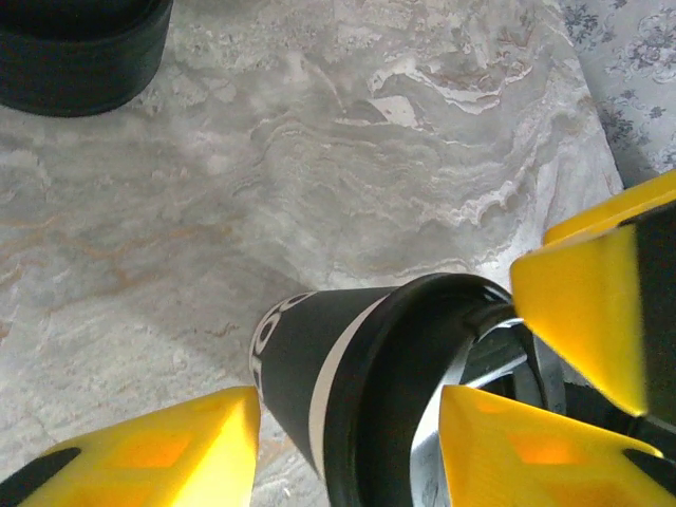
Out of point (x=121, y=111) and the round black lid at (x=393, y=393), closest to the camera is the round black lid at (x=393, y=393).
The depth at point (x=287, y=314) is 183mm.
Measured from the camera, point (x=568, y=228) is 138mm away.
Compared with point (x=77, y=357), point (x=401, y=58) is farther from the lens by 98mm.
From the camera's viewpoint, the farther of point (x=536, y=105) and point (x=115, y=43) is point (x=536, y=105).
The distance of the round black lid at (x=393, y=393) from point (x=115, y=43) is about 143mm.
From point (x=121, y=111) to point (x=401, y=58) it is 173mm.
